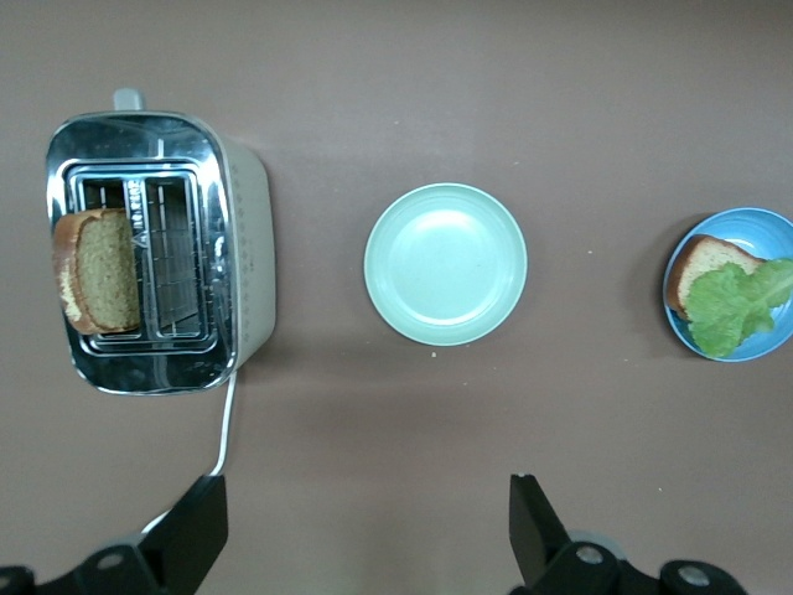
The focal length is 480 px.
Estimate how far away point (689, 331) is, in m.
0.601
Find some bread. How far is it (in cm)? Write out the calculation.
Position in the image: (92, 241)
Opposite edges: (88, 211), (101, 333)
Size in the image = √((101 - 88)² + (333 - 211)²) = 123 px
Actual size ≈ 10.0 cm
Distance from the camera = focal length × actual size / size in the image = 480 × 10.0 / 123 = 39.0 cm
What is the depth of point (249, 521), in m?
0.649
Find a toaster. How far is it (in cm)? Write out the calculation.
Position in the image: (191, 189)
Opposite edges: (148, 110), (179, 392)
Size in the image = √((179 - 148)² + (392 - 110)²) = 284 px
Actual size ≈ 24.4 cm
Distance from the camera = focal length × actual size / size in the image = 480 × 24.4 / 284 = 41.2 cm
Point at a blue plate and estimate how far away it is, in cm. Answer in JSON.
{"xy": [761, 232], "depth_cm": 61.3}
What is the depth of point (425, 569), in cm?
67.1
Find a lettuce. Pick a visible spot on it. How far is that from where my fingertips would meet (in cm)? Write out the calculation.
Where the fingertips would meet: at (370, 484), depth ≈ 16.4 cm
Lettuce: at (731, 303), depth ≈ 57.7 cm
Forward = object depth - fingertip depth = 57.7 - 16.4 = 41.3 cm
Right of the fingertips ≈ 41.2 cm
Down from the fingertips ≈ -6.2 cm
Total distance = √(forward² + right² + down²) = √(41.3² + 41.2² + (-6.2)²) = 58.7 cm
